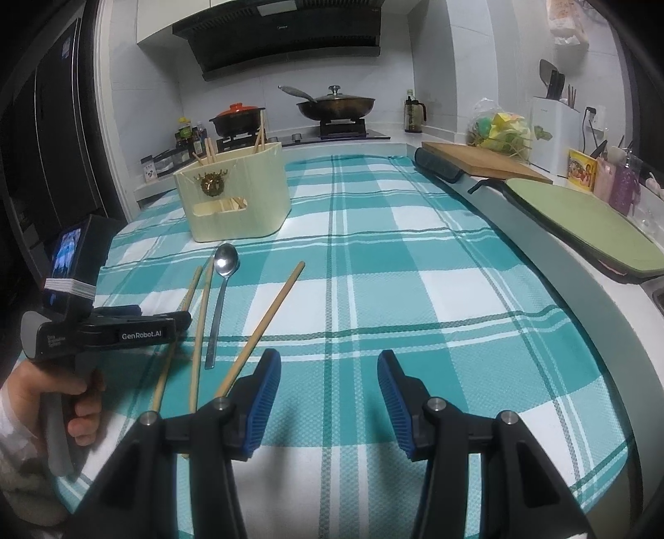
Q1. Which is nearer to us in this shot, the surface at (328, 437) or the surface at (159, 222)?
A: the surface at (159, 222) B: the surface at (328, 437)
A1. B

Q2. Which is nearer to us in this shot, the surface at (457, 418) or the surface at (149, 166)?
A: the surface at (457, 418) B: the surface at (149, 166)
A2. A

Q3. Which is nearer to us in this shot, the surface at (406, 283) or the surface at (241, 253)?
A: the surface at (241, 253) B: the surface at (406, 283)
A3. B

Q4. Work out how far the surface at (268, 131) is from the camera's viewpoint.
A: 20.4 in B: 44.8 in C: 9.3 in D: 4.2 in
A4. B

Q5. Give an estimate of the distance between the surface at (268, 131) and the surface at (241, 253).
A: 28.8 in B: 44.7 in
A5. B

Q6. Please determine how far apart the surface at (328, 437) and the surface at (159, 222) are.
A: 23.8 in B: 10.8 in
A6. A

